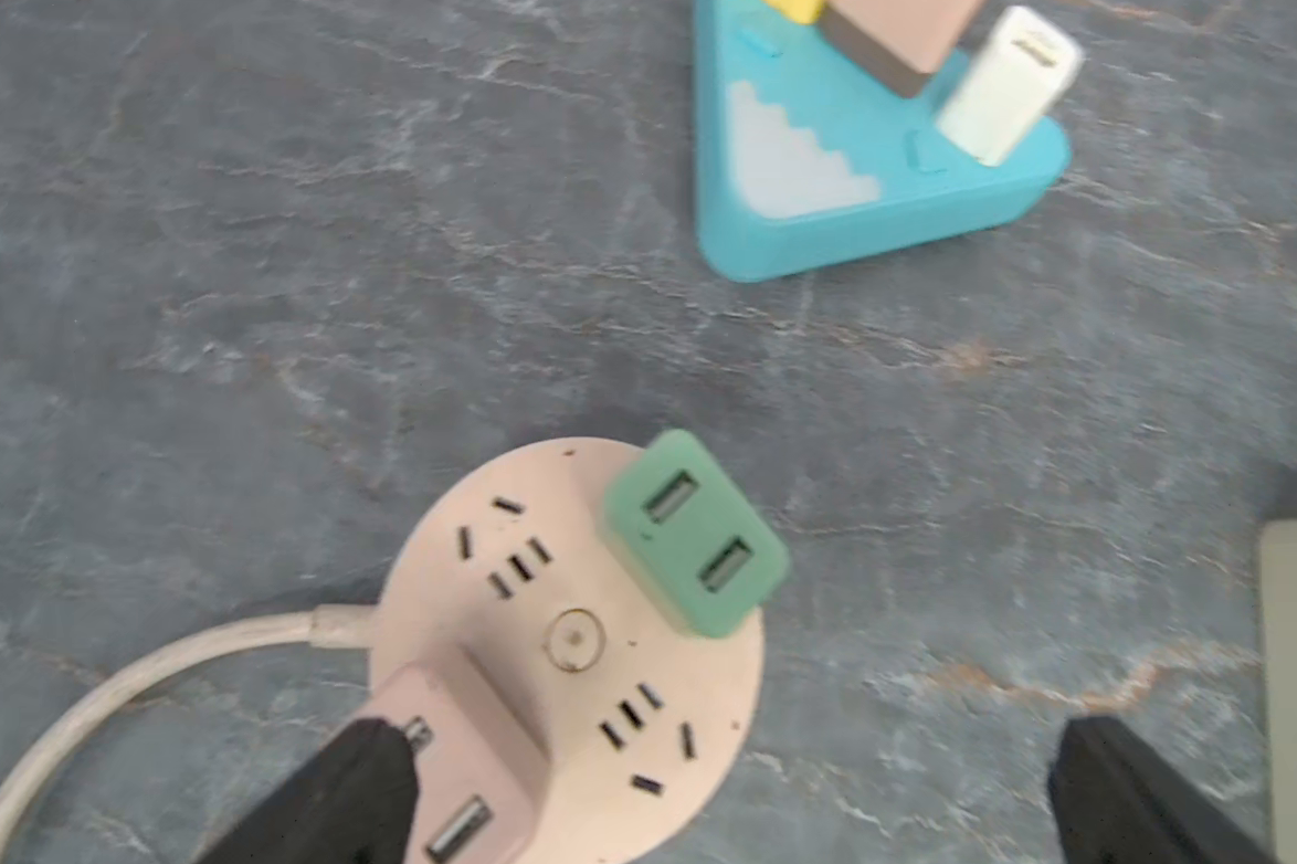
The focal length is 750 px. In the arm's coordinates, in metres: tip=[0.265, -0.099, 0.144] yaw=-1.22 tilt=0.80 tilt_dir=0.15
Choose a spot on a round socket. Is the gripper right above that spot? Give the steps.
Round socket: pixel (559, 682)
Going straight down, the gripper lands at: (638, 672)
Offset right in the image ≈ -0.020 m
Offset up in the image ≈ -0.002 m
Image right, in the arm's axes = (cos(yaw), sin(yaw)) = (cos(-1.22), sin(-1.22)) = (0.344, -0.939)
Image up, in the arm's axes = (-sin(yaw), cos(yaw)) = (0.939, 0.344)
Move = offset right · image right + offset up · image up = -0.020 · (0.344, -0.939) + (-0.002) · (0.939, 0.344) = (-0.009, 0.018) m
Target = tip + move = (0.265, -0.099) + (-0.009, 0.018) = (0.256, -0.081) m
Length of the move = √((-0.009)² + 0.018²) = 0.02012 m
Lined up (within 0.02 m)? 0.02012 ≥ 0.02, so no
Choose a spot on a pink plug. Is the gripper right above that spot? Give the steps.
Pink plug: pixel (461, 783)
Going straight down, the gripper lands at: (638, 672)
Offset right in the image ≈ -0.038 m
Offset up in the image ≈ -0.014 m
Image right, in the arm's axes = (cos(yaw), sin(yaw)) = (cos(-1.22), sin(-1.22)) = (0.344, -0.939)
Image up, in the arm's axes = (-sin(yaw), cos(yaw)) = (0.939, 0.344)
Move = offset right · image right + offset up · image up = -0.038 · (0.344, -0.939) + (-0.014) · (0.939, 0.344) = (-0.026, 0.031) m
Target = tip + move = (0.265, -0.099) + (-0.026, 0.031) = (0.239, -0.068) m
Length of the move = √((-0.026)² + 0.031²) = 0.040 m
Lined up (within 0.02 m)? 0.040 ≥ 0.02, so no
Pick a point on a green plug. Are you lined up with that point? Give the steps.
Green plug: pixel (692, 535)
Going straight down, the gripper lands at: (638, 672)
Offset right in the image ≈ 0.006 m
Offset up in the image ≈ 0.030 m
Image right, in the arm's axes = (cos(yaw), sin(yaw)) = (cos(-1.22), sin(-1.22)) = (0.344, -0.939)
Image up, in the arm's axes = (-sin(yaw), cos(yaw)) = (0.939, 0.344)
Move = offset right · image right + offset up · image up = 0.006 · (0.344, -0.939) + 0.030 · (0.939, 0.344) = (0.030, 0.005) m
Target = tip + move = (0.265, -0.099) + (0.030, 0.005) = (0.295, -0.094) m
Length of the move = √(0.030² + 0.005²) = 0.030 m
Lined up (within 0.02 m)? 0.030 ≥ 0.02, so no
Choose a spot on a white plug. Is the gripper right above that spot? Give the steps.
White plug: pixel (1003, 85)
Going straight down, the gripper lands at: (638, 672)
Offset right in the image ≈ 0.101 m
Offset up in the image ≈ 0.155 m
Image right, in the arm's axes = (cos(yaw), sin(yaw)) = (cos(-1.22), sin(-1.22)) = (0.344, -0.939)
Image up, in the arm's axes = (-sin(yaw), cos(yaw)) = (0.939, 0.344)
Move = offset right · image right + offset up · image up = 0.101 · (0.344, -0.939) + 0.155 · (0.939, 0.344) = (0.180, -0.042) m
Target = tip + move = (0.265, -0.099) + (0.180, -0.042) = (0.445, -0.141) m
Length of the move = √(0.180² + (-0.042)²) = 0.185 m
Lined up (within 0.02 m)? 0.185 ≥ 0.02, so no
